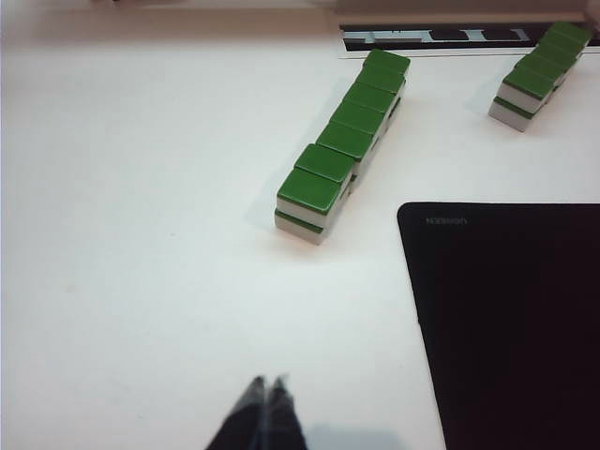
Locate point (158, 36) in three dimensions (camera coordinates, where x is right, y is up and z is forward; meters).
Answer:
(-0.185, 0.236, 0.530)

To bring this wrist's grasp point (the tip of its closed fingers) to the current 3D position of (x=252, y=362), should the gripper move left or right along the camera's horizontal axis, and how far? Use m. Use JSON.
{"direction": "left", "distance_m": 0.029}

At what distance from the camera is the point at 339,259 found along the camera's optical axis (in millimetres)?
350

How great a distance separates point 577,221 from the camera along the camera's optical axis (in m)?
0.382

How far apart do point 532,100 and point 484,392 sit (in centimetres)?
29.9

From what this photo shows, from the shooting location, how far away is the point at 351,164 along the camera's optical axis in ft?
1.163

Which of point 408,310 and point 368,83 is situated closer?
point 408,310

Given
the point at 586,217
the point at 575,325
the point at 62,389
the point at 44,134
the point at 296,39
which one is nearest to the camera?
the point at 62,389

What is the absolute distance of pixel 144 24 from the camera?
543 millimetres

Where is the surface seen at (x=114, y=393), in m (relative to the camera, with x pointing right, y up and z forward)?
(-0.126, -0.109, 0.280)

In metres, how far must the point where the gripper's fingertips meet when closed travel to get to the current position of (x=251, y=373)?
0.208

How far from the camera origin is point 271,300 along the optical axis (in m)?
0.324

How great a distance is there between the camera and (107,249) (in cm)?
34.4

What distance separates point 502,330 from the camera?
31.6cm

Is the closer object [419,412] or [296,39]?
[419,412]

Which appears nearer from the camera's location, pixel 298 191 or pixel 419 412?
pixel 419 412

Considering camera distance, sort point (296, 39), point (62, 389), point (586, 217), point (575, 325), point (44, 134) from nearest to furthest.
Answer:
point (62, 389), point (575, 325), point (586, 217), point (44, 134), point (296, 39)

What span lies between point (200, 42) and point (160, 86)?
0.314 ft

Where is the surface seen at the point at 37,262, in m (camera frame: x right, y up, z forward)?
(-0.210, -0.029, 0.333)

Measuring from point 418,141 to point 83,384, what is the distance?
0.362 metres

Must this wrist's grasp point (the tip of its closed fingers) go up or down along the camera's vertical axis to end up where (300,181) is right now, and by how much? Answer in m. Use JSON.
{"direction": "up", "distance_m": 0.074}

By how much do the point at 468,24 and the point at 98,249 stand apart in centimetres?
54.9

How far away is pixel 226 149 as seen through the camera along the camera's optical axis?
0.419m

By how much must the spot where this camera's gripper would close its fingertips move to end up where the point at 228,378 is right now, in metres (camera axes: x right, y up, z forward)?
(-0.045, -0.065, 0.194)

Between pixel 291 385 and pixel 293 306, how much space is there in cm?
5.8

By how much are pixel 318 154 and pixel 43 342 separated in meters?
0.247

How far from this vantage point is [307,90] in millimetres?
482
